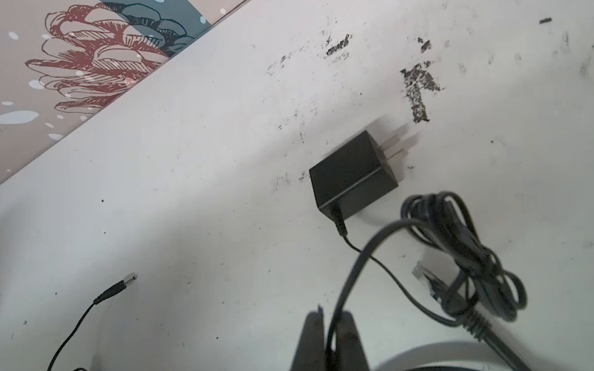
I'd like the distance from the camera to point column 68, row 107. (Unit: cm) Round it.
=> 58
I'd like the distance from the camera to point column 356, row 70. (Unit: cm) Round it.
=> 27
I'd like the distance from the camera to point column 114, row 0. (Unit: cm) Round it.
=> 43
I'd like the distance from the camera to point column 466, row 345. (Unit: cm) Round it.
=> 18
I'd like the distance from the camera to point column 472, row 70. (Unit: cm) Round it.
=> 21
